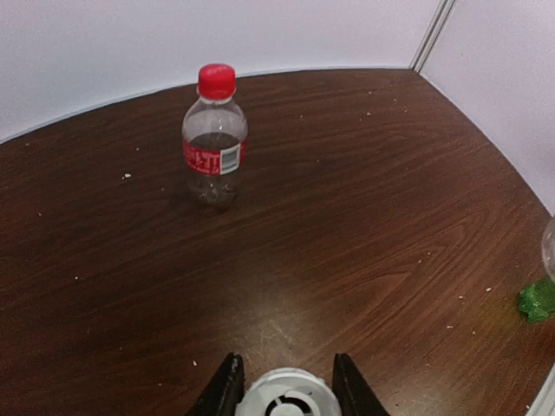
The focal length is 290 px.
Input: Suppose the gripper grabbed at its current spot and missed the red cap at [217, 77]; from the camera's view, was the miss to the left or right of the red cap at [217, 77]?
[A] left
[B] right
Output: [B] right
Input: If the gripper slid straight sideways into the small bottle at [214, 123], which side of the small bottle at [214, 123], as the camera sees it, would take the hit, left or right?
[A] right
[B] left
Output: [A] right
